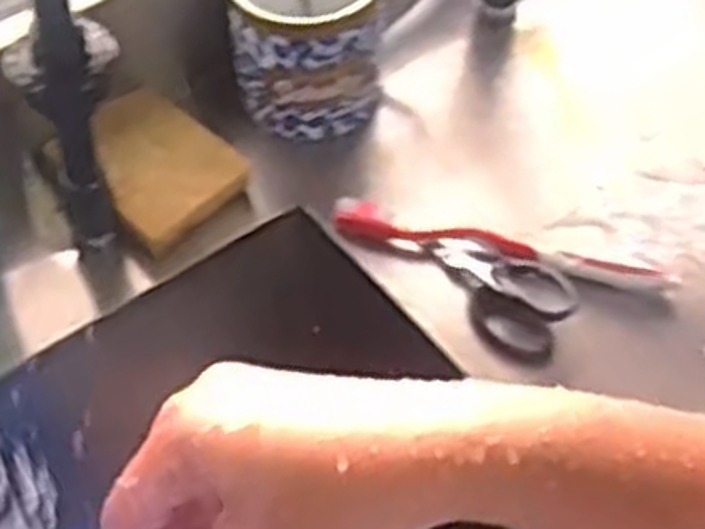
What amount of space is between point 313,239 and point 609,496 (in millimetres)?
378

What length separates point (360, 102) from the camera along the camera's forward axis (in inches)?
28.86

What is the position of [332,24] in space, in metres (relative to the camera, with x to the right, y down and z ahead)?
(-0.012, -0.136, 0.686)

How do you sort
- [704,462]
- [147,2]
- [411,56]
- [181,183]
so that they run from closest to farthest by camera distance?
[704,462] < [181,183] < [147,2] < [411,56]

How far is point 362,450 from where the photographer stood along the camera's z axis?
1.185 feet

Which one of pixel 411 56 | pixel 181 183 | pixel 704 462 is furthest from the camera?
pixel 411 56

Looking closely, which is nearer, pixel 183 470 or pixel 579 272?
pixel 183 470

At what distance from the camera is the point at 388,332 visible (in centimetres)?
72.0

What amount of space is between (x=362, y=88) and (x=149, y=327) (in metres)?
0.187

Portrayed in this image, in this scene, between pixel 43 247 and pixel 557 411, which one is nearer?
pixel 557 411

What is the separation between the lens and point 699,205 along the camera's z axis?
0.726 m

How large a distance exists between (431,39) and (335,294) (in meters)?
0.241

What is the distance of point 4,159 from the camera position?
78.3 centimetres

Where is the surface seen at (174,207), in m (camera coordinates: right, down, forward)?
(-0.099, -0.032, 0.674)

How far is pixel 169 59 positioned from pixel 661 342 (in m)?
0.341

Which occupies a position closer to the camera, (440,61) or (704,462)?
(704,462)

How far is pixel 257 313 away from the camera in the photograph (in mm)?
717

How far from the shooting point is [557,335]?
66.5 centimetres

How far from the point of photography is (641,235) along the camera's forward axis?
711 mm

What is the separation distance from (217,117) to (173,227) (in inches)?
5.03

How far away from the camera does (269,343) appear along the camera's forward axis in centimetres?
71.9

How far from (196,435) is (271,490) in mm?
29

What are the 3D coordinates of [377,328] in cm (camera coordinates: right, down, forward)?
(1.4, 3.6, 72.1)
